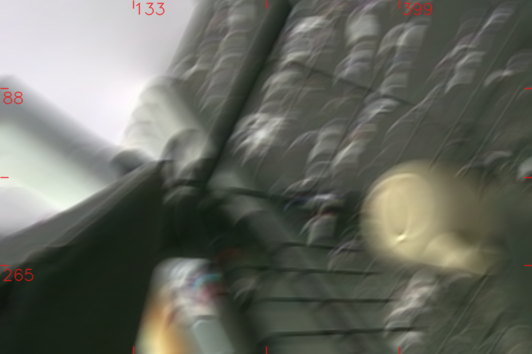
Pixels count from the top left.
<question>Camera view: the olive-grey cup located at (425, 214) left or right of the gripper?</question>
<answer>right</answer>
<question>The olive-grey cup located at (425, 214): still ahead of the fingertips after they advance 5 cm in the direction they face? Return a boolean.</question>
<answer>true</answer>
